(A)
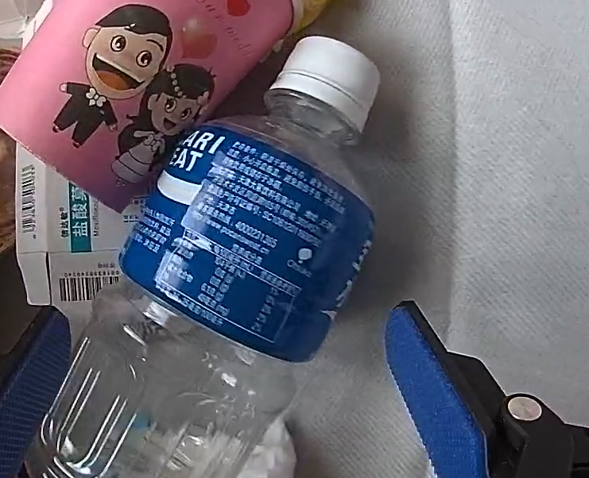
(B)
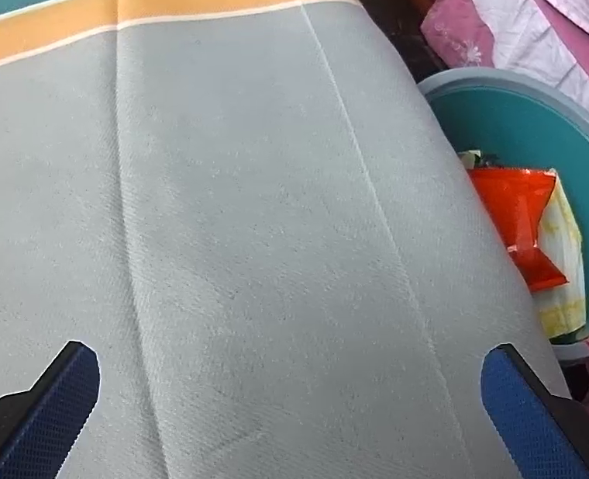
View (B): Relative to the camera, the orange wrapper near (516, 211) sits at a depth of 31 cm.
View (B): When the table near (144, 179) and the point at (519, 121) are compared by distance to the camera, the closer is the table near (144, 179).
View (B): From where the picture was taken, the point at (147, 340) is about 18 cm away.
